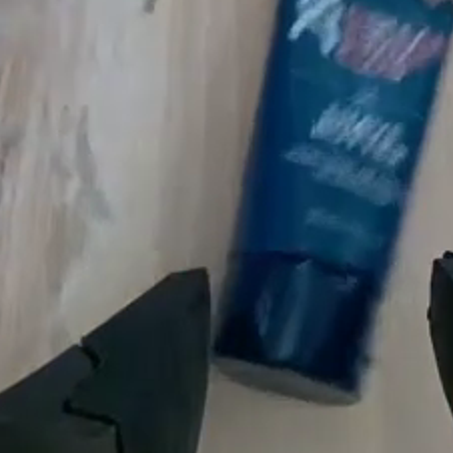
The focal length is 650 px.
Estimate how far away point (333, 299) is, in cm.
11.6
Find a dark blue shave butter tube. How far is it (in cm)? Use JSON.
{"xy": [363, 29], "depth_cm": 13.5}
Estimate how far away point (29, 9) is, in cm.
13.8
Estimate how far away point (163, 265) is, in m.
0.132
